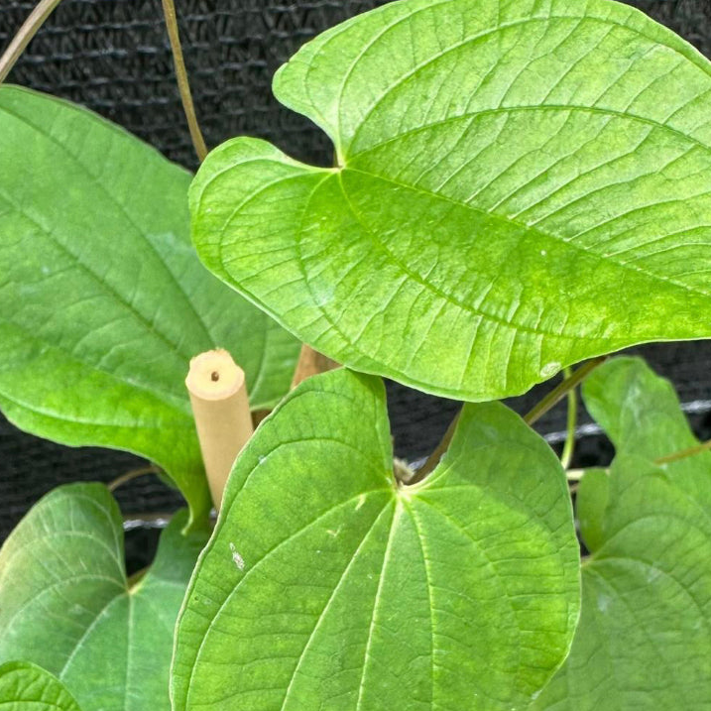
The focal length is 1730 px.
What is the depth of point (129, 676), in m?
0.373
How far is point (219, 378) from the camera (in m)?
0.348
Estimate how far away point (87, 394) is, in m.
0.381
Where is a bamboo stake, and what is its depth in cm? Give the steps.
Location: (219, 414)
Opposite edges: (215, 348), (219, 508)
Apparent size = sqrt((219 - 215)**2 + (508 - 348)**2) = 160 px
Physical size ~ 3.2 cm
Depth = focal length * physical size / apparent size = 1730 * 3.2 / 160 = 34.6 cm
